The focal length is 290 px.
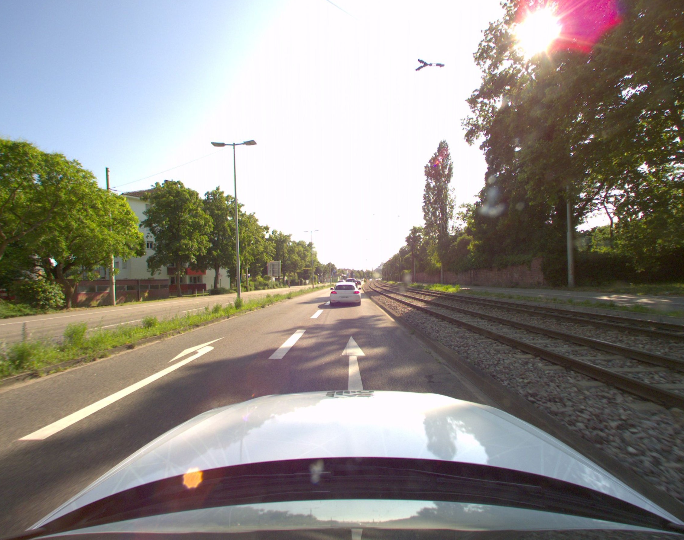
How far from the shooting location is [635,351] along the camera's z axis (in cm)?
471

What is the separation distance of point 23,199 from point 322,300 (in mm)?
19560

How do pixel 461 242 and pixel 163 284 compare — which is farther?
pixel 461 242

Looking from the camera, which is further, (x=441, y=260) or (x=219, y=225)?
(x=441, y=260)

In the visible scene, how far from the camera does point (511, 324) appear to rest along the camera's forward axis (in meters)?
7.99

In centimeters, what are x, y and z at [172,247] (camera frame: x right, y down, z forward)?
(-1786, -228, 3125)

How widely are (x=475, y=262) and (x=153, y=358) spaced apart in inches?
1278

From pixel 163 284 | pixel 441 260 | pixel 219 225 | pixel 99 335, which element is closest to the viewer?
pixel 99 335

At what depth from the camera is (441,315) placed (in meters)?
9.64

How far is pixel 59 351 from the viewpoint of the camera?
5.71 m

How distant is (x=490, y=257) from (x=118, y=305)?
31.5 metres

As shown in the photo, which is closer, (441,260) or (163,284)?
(163,284)

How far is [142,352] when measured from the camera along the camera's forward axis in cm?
628

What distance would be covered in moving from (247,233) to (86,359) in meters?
45.8

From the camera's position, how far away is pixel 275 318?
11290 millimetres

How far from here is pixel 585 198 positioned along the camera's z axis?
2283cm

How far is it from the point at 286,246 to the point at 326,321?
6544 centimetres

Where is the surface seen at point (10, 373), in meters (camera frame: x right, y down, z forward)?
(-5.03, 1.56, 4.49)

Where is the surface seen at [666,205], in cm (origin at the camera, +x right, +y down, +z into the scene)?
(1566, -306, 1402)

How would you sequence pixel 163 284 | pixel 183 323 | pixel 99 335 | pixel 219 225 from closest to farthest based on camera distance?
pixel 99 335 < pixel 183 323 < pixel 163 284 < pixel 219 225

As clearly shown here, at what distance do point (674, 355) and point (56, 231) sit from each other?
86.6 ft

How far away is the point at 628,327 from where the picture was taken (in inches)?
251

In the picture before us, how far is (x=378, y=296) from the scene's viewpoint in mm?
21963
